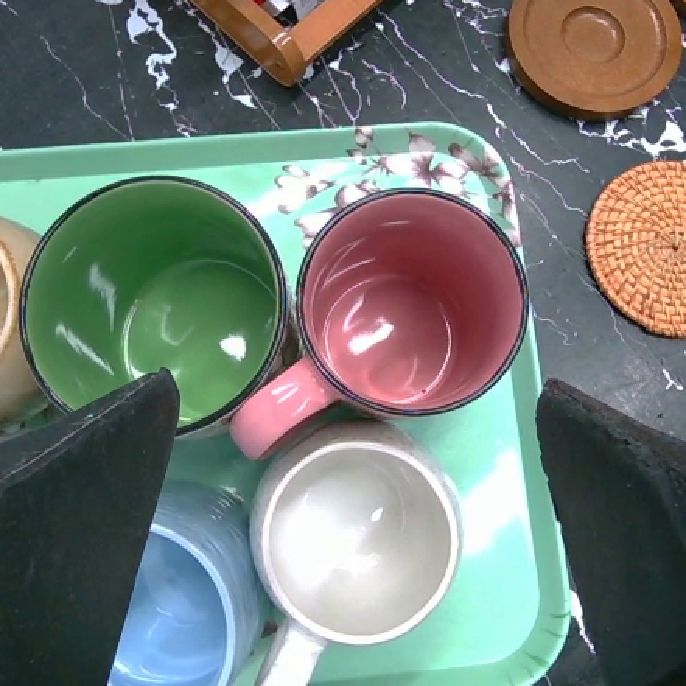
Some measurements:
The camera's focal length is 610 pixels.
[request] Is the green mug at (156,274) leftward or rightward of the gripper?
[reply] left
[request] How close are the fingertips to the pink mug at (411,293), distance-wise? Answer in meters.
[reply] 0.188m
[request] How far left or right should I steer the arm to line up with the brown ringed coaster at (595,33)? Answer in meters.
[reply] right 0.146m
